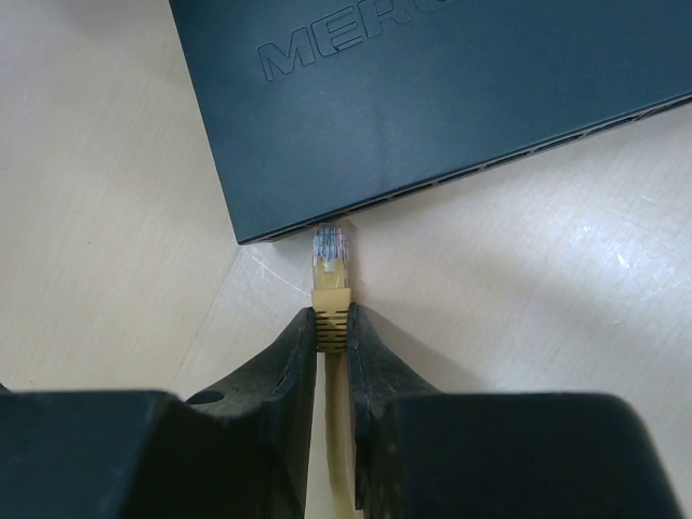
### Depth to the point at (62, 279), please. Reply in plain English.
The point at (62, 279) appears at a camera distance of 182 mm.

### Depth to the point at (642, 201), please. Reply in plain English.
The point at (642, 201) appears at a camera distance of 129 mm.

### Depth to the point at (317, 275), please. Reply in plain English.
The point at (317, 275) appears at a camera distance of 145 mm.

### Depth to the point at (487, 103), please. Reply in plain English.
The point at (487, 103) appears at a camera distance of 117 mm.

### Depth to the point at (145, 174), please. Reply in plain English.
The point at (145, 174) appears at a camera distance of 170 mm.

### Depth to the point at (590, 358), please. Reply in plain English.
The point at (590, 358) appears at a camera distance of 135 mm.

